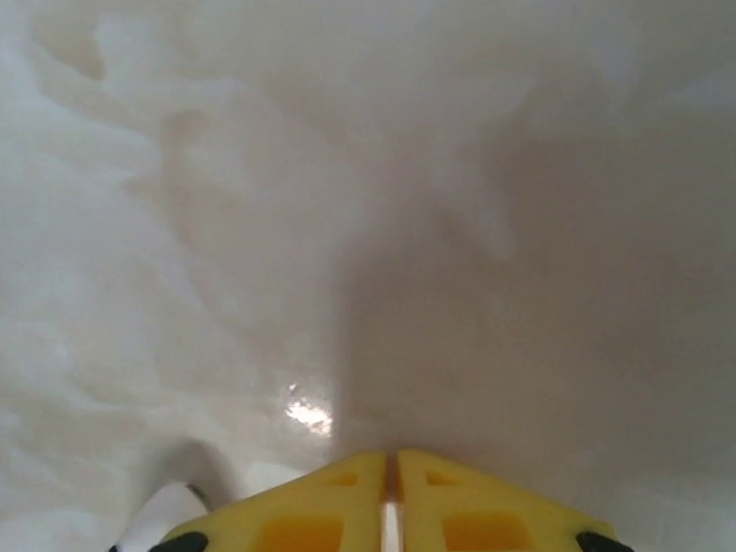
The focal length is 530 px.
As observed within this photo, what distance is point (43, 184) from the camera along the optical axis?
9.4cm

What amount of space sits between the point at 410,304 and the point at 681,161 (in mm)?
43

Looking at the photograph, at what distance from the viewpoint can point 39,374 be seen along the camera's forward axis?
10.7 cm

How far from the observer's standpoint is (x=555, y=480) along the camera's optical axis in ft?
0.28

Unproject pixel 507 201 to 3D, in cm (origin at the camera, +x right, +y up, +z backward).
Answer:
(2.0, 1.1, -7.4)

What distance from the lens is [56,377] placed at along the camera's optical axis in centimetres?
10.6

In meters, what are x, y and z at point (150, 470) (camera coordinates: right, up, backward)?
(-0.044, -0.039, -0.107)

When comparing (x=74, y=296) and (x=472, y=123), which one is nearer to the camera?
(x=472, y=123)

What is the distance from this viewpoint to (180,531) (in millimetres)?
66

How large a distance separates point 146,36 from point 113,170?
0.073 ft

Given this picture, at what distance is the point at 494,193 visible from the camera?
2.93 inches

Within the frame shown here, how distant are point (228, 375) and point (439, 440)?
0.04m

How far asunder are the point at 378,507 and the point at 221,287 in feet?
0.14

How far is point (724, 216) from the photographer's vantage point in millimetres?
67

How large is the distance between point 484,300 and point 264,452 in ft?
0.17

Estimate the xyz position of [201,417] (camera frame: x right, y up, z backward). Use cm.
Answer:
(-3.1, -2.7, -10.0)

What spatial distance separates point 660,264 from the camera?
7.1 centimetres

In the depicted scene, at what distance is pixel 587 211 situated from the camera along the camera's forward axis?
0.07 m

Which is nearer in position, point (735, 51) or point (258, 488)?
point (735, 51)

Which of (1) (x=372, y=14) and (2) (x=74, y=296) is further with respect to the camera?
(2) (x=74, y=296)
